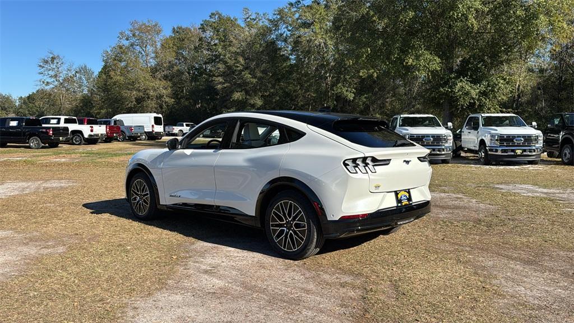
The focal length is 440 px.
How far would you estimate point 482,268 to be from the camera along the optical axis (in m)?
4.68

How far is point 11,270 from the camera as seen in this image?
455 centimetres

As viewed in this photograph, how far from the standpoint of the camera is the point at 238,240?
5801 mm

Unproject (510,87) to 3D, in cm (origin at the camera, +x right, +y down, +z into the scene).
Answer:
(1263, -417, 2506)

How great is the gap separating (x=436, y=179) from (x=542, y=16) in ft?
49.1

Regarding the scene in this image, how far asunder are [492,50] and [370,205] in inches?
905

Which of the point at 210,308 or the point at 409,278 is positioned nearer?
the point at 210,308

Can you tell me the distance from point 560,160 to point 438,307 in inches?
723

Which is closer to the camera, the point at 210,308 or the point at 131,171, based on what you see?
the point at 210,308

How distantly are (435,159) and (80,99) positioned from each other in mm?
73992

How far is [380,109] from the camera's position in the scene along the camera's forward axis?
4703 centimetres

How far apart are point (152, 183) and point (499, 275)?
15.5 ft

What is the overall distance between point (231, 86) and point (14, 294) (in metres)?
51.7

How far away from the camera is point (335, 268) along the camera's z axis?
4.67 m

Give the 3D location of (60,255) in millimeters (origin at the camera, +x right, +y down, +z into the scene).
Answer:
(-2581, 1071, 5059)

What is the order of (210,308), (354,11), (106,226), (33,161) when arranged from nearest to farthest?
(210,308), (106,226), (33,161), (354,11)

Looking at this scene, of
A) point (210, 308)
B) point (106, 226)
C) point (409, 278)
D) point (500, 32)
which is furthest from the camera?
point (500, 32)

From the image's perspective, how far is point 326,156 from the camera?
15.3 feet

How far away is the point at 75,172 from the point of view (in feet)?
45.5

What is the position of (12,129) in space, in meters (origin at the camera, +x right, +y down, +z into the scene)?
(-16.32, -1.88, 26.31)

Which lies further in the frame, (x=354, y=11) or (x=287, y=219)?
(x=354, y=11)

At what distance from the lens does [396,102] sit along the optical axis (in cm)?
4609

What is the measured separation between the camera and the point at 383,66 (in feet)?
83.4
